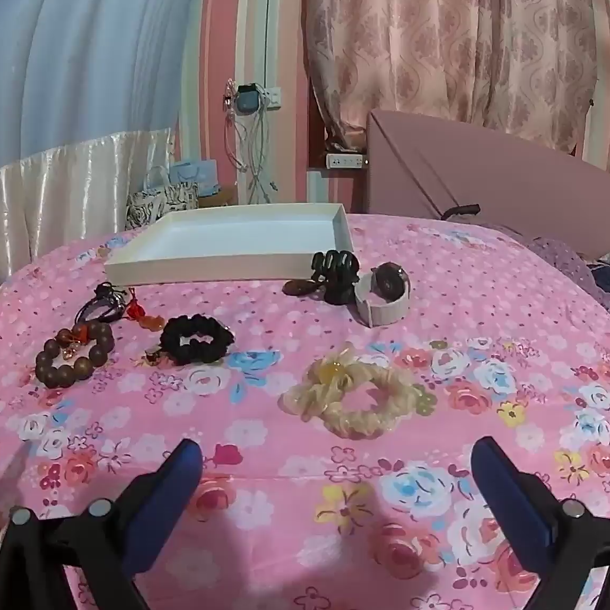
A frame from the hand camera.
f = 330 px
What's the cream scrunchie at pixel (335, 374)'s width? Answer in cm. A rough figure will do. 5 centimeters.
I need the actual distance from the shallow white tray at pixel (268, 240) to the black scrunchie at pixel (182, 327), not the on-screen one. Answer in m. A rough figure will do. 0.26 meters.
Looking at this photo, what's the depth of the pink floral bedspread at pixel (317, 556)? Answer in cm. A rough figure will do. 13 centimeters.
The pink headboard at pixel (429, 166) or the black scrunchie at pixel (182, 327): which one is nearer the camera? The black scrunchie.
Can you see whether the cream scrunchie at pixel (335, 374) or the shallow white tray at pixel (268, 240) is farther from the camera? The shallow white tray.
